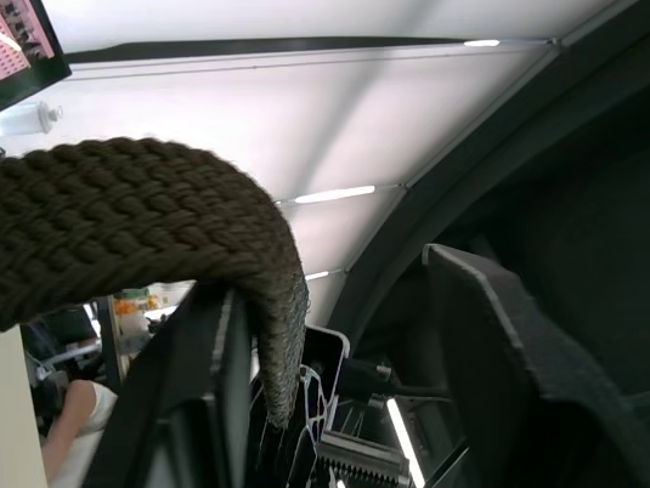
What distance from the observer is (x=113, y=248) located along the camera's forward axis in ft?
0.224

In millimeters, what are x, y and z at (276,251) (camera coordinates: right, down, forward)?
(-8, 1, 79)

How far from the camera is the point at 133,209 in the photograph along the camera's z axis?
0.071 metres

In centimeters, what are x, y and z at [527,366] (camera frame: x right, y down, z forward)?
(2.7, 1.6, 6.4)

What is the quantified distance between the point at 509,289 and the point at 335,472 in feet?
0.516

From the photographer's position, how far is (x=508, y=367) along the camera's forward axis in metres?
0.066

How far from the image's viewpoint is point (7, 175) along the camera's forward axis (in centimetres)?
7.8

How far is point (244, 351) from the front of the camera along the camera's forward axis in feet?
0.253

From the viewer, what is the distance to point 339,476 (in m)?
0.207

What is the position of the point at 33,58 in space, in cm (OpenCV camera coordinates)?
(-56.8, -36.1, 89.1)

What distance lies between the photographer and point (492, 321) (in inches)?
2.83

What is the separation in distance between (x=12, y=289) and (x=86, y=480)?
0.034 metres

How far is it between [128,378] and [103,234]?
0.84 inches

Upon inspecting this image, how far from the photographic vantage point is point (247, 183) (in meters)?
0.082

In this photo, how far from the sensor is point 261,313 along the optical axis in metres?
0.082
